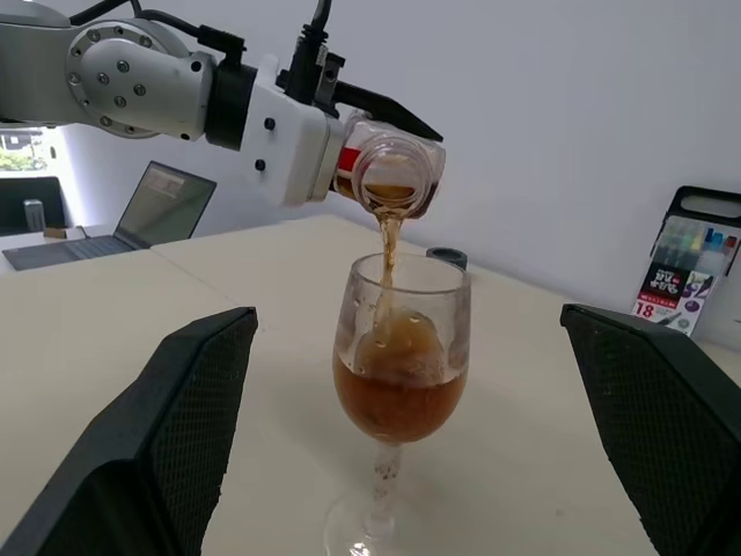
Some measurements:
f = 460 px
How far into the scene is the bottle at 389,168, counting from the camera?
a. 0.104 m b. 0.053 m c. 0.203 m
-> c
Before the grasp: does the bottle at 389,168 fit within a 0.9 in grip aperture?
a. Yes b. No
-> b
